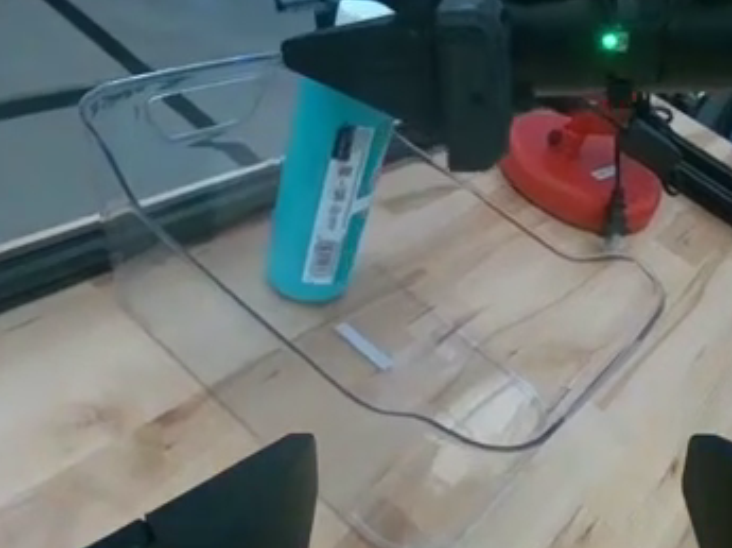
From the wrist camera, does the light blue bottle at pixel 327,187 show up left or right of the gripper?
left

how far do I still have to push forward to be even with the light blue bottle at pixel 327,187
~0.248 metres

